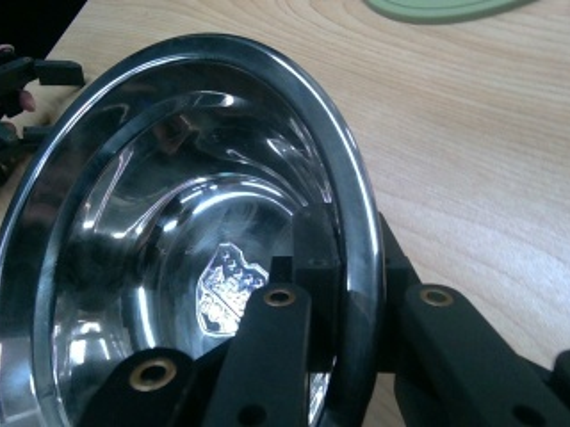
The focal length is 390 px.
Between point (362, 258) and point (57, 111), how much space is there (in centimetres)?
44.2

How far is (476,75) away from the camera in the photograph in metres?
0.17

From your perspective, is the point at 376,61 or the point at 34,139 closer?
the point at 376,61

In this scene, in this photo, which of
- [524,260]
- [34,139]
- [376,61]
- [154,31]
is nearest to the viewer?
[524,260]

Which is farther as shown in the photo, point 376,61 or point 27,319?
point 376,61

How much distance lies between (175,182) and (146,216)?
19mm

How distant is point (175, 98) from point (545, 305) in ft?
0.46

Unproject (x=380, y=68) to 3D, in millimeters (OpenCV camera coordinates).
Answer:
(50, -77, 202)

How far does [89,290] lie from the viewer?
0.16 metres

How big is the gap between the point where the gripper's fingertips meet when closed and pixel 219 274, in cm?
5.5

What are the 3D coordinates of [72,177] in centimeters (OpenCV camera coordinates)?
(-8.2, -1.4, 15.2)

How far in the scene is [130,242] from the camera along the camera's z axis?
164 millimetres

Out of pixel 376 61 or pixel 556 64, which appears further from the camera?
pixel 376 61

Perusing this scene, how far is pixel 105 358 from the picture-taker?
15.1 cm

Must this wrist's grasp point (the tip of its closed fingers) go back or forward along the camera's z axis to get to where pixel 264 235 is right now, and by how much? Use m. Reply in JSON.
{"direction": "forward", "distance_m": 0.030}

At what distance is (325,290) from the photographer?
73 mm

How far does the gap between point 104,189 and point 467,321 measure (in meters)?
0.14

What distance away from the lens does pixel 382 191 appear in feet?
0.57

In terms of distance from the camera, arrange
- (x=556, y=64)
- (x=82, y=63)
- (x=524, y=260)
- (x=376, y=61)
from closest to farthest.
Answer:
(x=524, y=260), (x=556, y=64), (x=376, y=61), (x=82, y=63)

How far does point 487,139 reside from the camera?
0.512 feet

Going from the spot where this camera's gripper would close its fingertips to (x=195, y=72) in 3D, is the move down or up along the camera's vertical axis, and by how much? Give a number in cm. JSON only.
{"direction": "up", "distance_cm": 4.8}

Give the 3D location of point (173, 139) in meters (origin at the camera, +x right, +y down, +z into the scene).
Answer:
(-0.042, -0.028, 0.148)

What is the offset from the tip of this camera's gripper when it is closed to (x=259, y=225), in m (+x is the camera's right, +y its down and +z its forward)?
(-0.023, -0.002, 0.032)

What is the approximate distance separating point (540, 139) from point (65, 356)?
0.20m

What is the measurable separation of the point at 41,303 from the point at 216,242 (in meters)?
0.07

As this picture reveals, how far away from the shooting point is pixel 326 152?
8.1cm

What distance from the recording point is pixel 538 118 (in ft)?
0.49
